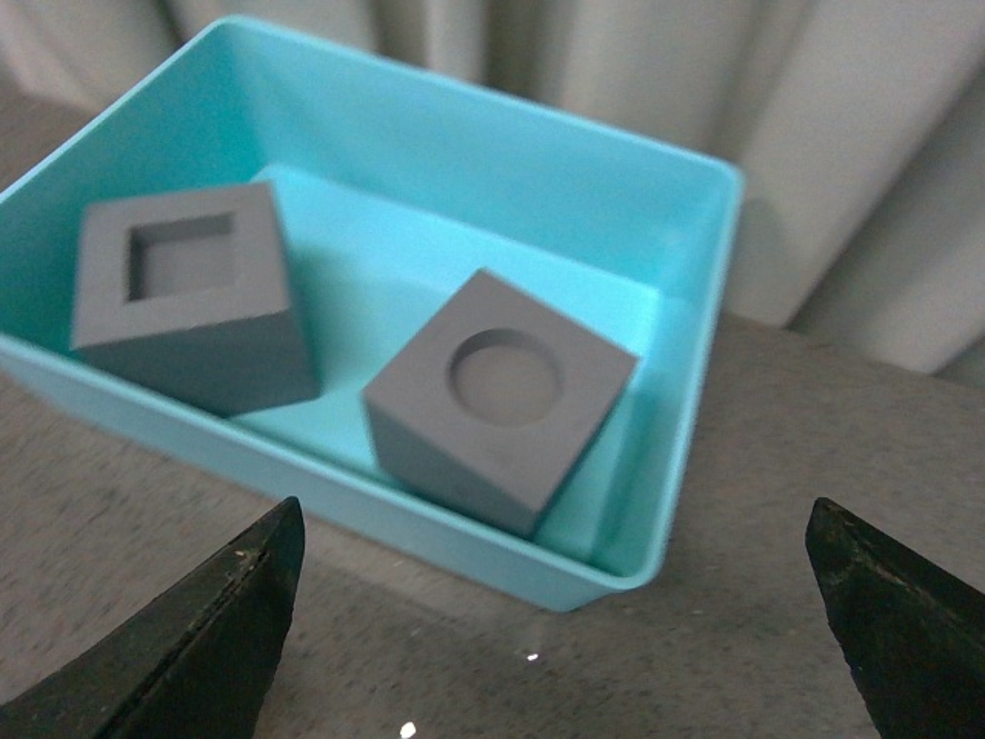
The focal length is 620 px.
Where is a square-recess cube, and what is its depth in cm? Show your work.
Pixel: (186, 311)
Edge pixels: (72, 320), (292, 292)
Size in the image = √((292 - 72)² + (320 - 292)²) = 222 px
Actual size ≈ 9.2 cm
Distance = focal length · actual size / size in the image = 620 · 9.2 / 222 = 25.7 cm
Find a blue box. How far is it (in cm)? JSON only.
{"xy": [416, 177], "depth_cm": 40.1}
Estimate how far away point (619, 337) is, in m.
0.382
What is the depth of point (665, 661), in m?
0.284
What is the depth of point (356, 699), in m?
0.266
